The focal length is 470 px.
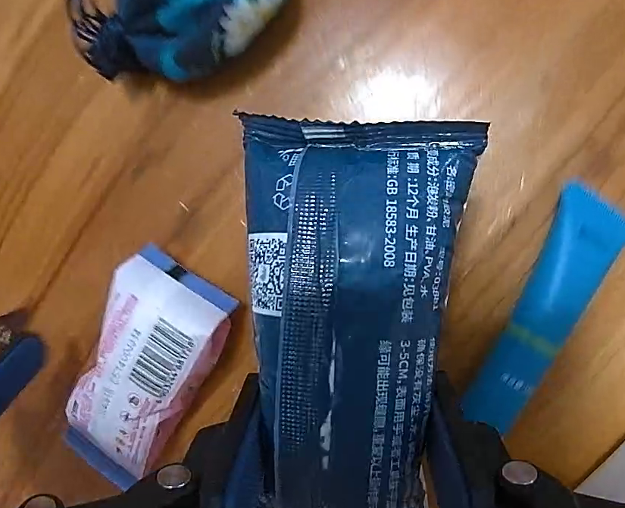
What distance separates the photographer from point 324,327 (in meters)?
0.099

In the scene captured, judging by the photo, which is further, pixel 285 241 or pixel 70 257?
pixel 70 257

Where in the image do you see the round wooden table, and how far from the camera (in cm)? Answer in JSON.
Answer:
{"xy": [606, 54], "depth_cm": 12.7}

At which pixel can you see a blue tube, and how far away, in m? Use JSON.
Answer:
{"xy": [551, 313], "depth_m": 0.130}

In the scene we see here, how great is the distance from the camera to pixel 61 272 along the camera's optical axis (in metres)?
0.184

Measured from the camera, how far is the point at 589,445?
0.133m

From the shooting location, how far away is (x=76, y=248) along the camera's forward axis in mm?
182

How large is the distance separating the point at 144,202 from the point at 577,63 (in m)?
0.165

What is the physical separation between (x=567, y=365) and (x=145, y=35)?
0.610ft

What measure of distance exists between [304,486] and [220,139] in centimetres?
11.8

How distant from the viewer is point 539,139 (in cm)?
13.6

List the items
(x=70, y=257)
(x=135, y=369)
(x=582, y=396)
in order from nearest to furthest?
(x=582, y=396) → (x=135, y=369) → (x=70, y=257)

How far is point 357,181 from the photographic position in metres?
0.097

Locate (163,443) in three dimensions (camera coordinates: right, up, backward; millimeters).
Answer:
(-59, -73, -166)

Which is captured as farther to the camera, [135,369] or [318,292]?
[135,369]

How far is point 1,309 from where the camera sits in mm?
197

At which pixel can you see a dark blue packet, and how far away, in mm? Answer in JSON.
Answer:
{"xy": [354, 305], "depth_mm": 97}

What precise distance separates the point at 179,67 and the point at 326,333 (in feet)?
0.361

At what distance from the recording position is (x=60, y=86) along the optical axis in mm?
183

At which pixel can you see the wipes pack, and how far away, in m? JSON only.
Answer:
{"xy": [148, 366], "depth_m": 0.155}

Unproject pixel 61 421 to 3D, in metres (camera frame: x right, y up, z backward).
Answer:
(-0.121, -0.078, -0.190)
